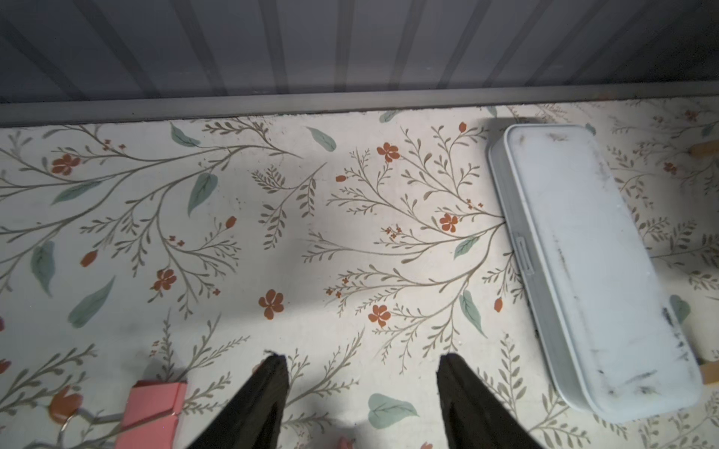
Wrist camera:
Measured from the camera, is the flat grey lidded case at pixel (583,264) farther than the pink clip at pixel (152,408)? Yes.
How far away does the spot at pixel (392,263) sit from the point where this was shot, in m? 0.189 meters.
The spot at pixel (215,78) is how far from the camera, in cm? 22.3 centimeters.
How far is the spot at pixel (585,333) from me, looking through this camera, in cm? 16.1 centimeters.
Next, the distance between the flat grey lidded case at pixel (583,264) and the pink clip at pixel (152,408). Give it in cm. 27.6 centimeters.
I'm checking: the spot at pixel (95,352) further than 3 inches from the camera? Yes.
